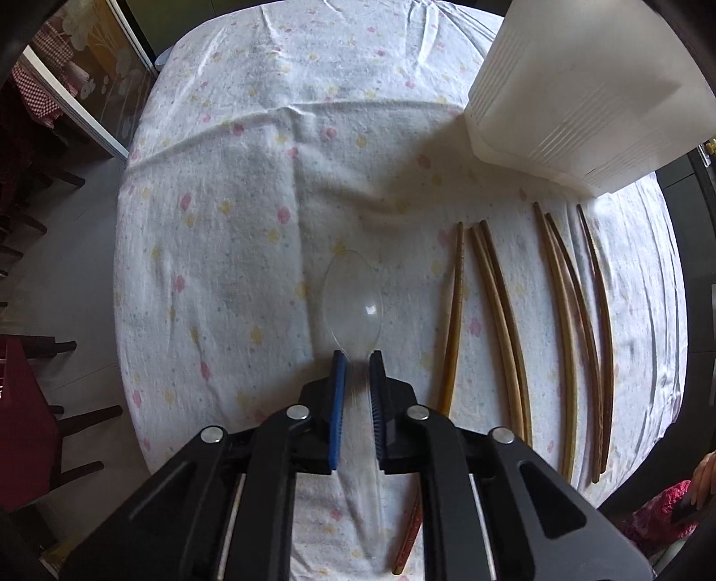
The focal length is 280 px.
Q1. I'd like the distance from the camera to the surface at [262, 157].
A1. approx. 13.9 centimetres

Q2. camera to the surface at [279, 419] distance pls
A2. approx. 7.4 centimetres

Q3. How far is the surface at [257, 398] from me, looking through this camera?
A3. approx. 12.4 centimetres

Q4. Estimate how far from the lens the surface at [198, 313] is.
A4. approx. 12.7 centimetres

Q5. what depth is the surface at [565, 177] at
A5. approx. 13.6 centimetres

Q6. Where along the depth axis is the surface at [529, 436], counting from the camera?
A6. approx. 12.5 centimetres

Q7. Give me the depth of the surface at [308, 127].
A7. approx. 14.3 centimetres

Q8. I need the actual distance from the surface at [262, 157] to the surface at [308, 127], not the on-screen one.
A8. approx. 3.3 centimetres

